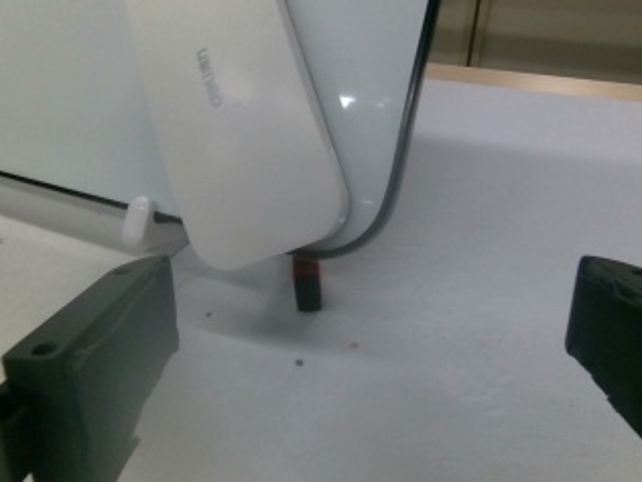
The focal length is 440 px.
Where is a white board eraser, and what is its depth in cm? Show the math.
Location: (254, 173)
Edges: (158, 141), (313, 92)
Apparent size = √((313 − 158)² + (141 − 92)²) = 163 px
Real size ≈ 6.1 cm
Distance from the camera = focal length × real size / apparent size = 440 × 6.1 / 163 = 16.5 cm
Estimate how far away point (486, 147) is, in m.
0.291
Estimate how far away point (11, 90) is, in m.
0.229
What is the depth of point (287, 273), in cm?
20.4
